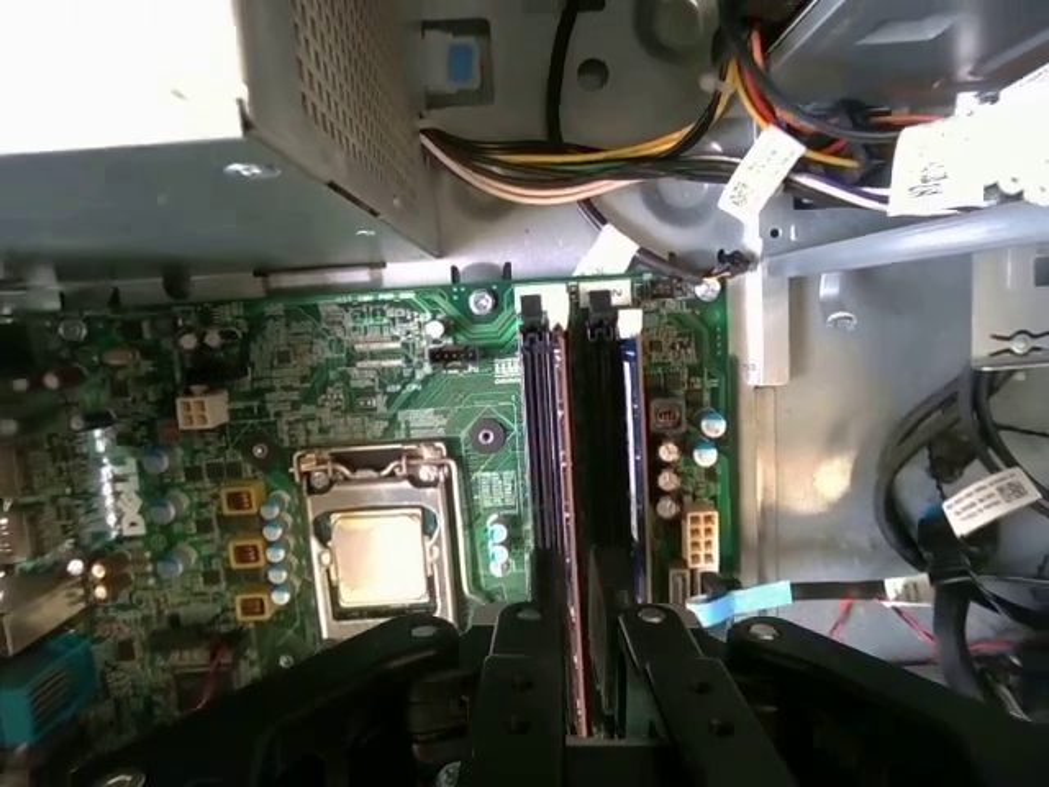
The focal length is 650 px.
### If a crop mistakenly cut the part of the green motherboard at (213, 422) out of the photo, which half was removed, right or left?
left

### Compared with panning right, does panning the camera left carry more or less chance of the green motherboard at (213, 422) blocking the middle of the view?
more

